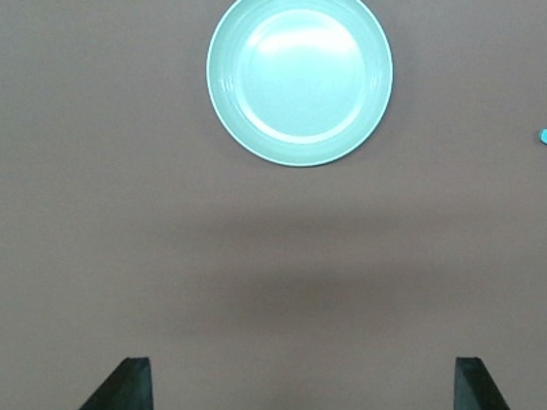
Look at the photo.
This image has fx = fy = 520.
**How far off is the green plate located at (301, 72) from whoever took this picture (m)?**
0.565 m

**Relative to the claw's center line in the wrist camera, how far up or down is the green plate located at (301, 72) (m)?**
up: 0.138 m

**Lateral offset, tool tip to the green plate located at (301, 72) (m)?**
left: 0.029 m

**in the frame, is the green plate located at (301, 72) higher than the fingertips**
yes

